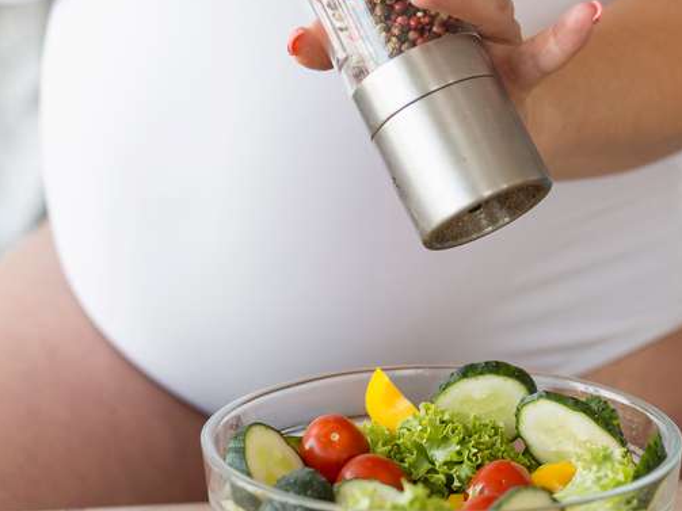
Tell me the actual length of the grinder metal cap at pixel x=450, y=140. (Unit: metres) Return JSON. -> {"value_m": 0.076}
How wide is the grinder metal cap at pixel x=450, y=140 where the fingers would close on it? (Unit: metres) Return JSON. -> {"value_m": 0.054}
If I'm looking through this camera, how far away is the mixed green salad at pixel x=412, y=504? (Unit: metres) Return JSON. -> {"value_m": 0.841}
